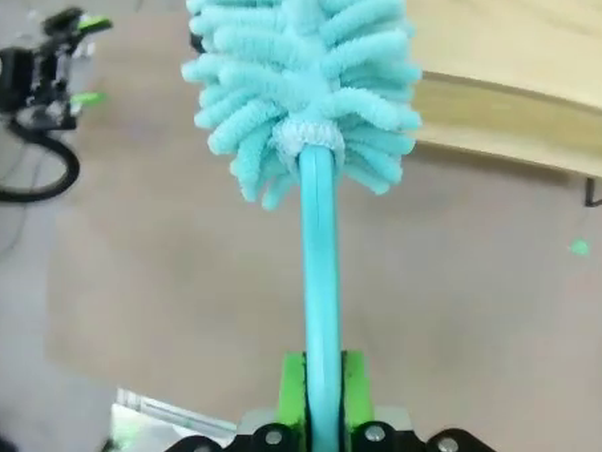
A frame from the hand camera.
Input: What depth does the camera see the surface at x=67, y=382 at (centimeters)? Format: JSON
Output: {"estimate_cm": 172.7}
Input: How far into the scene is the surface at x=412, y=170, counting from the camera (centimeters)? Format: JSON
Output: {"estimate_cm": 62.1}
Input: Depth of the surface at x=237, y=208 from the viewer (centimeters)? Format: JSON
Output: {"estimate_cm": 66.7}
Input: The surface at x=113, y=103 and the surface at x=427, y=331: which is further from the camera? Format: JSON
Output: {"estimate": "surface at x=113, y=103"}
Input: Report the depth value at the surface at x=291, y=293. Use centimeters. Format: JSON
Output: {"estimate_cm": 64.5}
